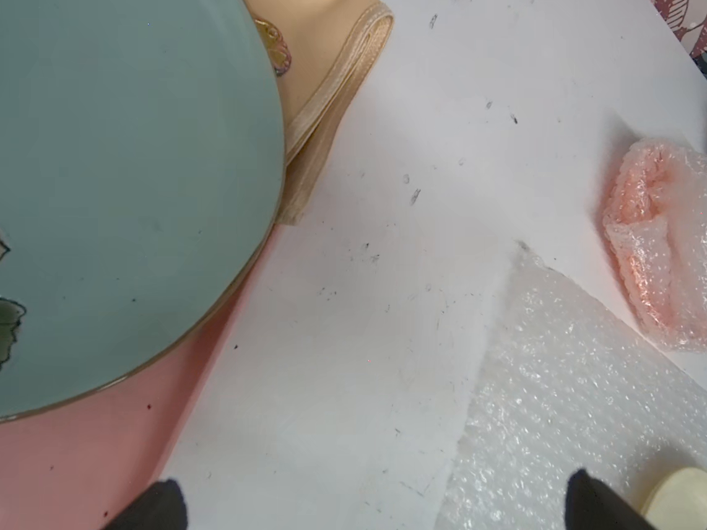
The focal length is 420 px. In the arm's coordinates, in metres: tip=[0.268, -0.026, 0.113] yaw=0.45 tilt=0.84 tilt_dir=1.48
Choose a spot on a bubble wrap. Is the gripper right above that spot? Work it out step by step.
Bubble wrap: at (691, 228)
Going straight down, the gripper lands at: (259, 437)
Offset right in the image ≈ 0.273 m
Offset up in the image ≈ 0.112 m
Image right, in the arm's axes = (cos(yaw), sin(yaw)) = (cos(0.45), sin(0.45)) = (0.900, 0.435)
Image up, in the arm's axes = (-sin(yaw), cos(yaw)) = (-0.435, 0.900)
Move = offset right · image right + offset up · image up = 0.273 · (0.900, 0.435) + 0.112 · (-0.435, 0.900) = (0.197, 0.220) m
New position = tip + move = (0.268, -0.026) + (0.197, 0.220) = (0.465, 0.194) m
Length of the move = √(0.197² + 0.220²) = 0.295 m
Lined up (within 0.02 m)? 0.295 ≥ 0.02, so no
